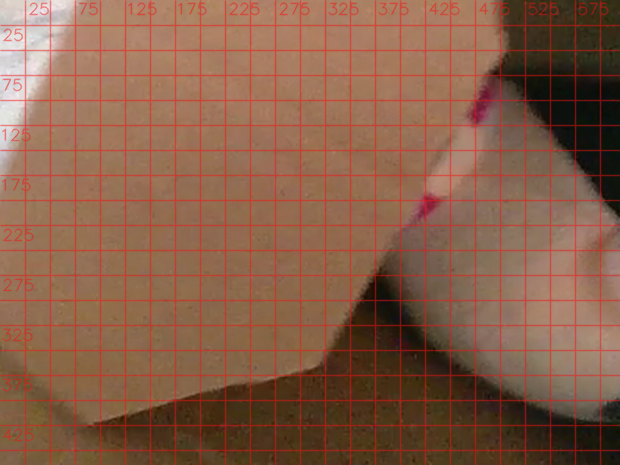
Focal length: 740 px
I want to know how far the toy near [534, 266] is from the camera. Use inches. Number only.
7.3
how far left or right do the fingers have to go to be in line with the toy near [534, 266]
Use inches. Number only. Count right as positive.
+2.3
